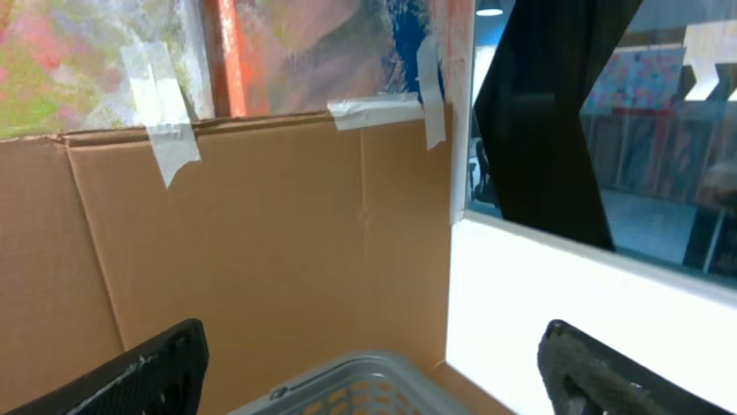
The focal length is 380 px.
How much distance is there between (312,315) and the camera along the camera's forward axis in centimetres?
62.1

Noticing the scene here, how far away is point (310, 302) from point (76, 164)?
36.6cm

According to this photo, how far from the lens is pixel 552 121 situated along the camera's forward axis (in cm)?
62.5

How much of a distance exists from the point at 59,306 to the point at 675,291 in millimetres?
760

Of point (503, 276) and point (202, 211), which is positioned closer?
point (202, 211)

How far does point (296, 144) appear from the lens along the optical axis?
21.28 inches

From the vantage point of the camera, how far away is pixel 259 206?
526 mm

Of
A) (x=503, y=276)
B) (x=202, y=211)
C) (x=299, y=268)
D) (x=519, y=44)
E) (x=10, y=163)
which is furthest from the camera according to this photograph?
(x=503, y=276)

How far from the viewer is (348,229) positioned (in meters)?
0.63

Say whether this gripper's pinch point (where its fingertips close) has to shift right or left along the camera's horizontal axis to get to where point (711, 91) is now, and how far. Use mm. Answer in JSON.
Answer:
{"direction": "right", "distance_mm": 422}

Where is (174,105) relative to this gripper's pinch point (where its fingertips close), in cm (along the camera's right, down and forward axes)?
(-23.3, -15.5, 34.6)

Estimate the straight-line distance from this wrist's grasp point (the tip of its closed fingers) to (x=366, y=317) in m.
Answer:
0.62

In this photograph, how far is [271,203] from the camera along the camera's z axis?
53.6 cm

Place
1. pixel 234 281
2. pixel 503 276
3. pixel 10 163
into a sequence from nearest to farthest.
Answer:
pixel 10 163 < pixel 234 281 < pixel 503 276

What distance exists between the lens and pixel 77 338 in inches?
16.87

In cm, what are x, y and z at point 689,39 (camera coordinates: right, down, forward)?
(39.9, -21.1, 46.5)

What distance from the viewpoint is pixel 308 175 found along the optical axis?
0.56m

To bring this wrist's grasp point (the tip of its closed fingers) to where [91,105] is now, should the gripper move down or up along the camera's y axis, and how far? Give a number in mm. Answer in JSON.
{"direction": "up", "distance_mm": 144}

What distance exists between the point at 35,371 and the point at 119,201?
8.19 inches

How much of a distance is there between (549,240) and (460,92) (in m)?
0.32

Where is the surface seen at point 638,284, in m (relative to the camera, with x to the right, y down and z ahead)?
(0.379, 0.108, 0.525)

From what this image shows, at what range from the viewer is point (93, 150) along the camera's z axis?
1.315 feet

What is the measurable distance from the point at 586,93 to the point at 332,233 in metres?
0.45

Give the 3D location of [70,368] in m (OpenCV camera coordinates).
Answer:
(-0.350, 0.187, 0.431)

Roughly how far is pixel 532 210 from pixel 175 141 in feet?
1.94

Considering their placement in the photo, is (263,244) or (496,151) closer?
(263,244)

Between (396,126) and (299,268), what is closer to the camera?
(299,268)
